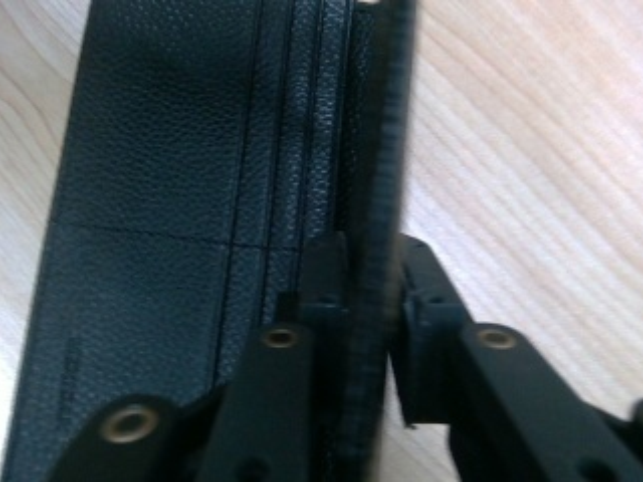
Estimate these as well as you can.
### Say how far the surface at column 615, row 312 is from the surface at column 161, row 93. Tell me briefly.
About 16.8cm.

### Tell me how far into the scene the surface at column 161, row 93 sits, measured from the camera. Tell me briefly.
Somewhere near 13.5cm.

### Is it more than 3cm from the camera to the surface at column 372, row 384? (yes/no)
Yes.

